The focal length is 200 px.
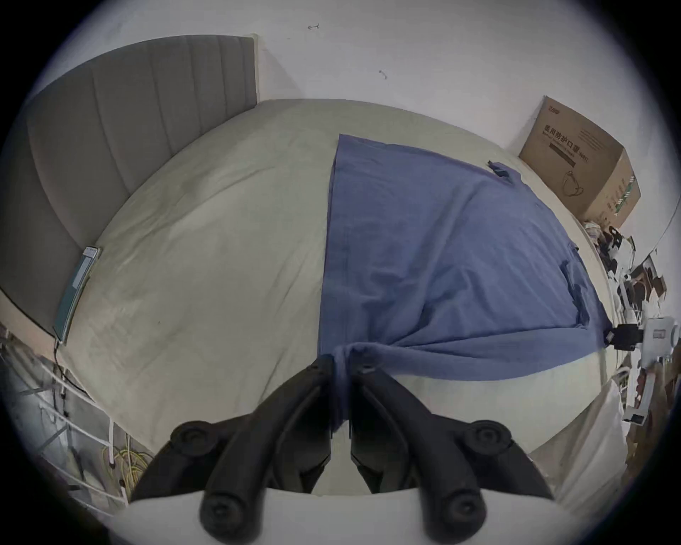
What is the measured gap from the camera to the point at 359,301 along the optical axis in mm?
160

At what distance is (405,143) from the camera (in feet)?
1.284

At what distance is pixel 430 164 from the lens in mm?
324

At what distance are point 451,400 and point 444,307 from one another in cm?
8.1

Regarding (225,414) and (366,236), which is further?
(366,236)

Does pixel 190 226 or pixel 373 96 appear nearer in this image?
pixel 190 226

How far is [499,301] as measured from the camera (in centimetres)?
16.6

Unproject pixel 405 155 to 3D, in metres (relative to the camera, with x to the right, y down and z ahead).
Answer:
(0.123, -0.225, 0.332)

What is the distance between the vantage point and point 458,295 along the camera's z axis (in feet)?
0.552

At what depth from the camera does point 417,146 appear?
0.393 m

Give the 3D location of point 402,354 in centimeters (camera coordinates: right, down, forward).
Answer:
(4.3, 5.6, 13.0)

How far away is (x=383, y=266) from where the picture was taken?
7.18 inches

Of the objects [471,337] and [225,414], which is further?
[471,337]

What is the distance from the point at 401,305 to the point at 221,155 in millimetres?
409

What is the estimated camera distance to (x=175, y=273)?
15.8 cm

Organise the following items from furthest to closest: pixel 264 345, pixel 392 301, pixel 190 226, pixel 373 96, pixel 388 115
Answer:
pixel 373 96 > pixel 388 115 > pixel 190 226 > pixel 392 301 > pixel 264 345

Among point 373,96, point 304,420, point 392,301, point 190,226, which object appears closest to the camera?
point 304,420

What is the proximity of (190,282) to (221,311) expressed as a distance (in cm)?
4.9

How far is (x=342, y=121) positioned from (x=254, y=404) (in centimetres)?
61.9

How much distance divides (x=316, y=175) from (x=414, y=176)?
155 millimetres

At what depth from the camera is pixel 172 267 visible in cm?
16.1

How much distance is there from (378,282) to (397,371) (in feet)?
0.245

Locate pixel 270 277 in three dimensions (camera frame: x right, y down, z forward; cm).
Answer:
(-6.0, 0.4, 16.6)
